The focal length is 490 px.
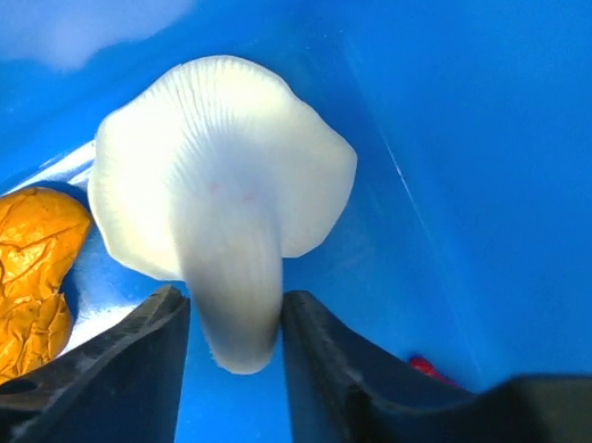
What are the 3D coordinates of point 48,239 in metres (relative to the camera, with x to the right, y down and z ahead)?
(-0.074, 0.005, 0.139)

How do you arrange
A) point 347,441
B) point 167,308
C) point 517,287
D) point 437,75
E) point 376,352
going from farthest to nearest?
point 517,287 → point 437,75 → point 167,308 → point 376,352 → point 347,441

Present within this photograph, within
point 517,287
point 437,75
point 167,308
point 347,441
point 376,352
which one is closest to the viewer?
point 347,441

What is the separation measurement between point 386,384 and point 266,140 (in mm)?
78

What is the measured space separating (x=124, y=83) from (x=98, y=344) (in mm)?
83

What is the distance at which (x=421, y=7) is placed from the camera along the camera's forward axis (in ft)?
0.445

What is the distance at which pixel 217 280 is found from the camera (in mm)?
124

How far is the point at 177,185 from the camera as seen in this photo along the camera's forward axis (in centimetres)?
12.8

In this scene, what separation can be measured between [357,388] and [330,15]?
0.123 metres

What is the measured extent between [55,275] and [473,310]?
0.151 meters

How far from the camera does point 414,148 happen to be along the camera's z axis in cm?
17.1

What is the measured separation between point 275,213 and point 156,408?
0.058 meters

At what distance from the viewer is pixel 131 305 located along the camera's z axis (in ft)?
0.544

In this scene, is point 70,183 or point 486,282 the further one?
point 486,282

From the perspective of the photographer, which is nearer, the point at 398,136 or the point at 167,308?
the point at 167,308

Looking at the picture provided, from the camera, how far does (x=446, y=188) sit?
169mm

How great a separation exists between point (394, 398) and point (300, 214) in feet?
0.253

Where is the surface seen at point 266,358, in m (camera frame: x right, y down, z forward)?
(-0.009, 0.038, 0.135)

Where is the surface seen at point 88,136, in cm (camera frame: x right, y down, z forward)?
(-6.5, -2.7, 14.8)

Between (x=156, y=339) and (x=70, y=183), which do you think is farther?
(x=70, y=183)

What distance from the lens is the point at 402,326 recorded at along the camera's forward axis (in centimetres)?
19.4

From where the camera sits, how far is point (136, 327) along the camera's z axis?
101mm

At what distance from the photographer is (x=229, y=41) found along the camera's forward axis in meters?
0.151
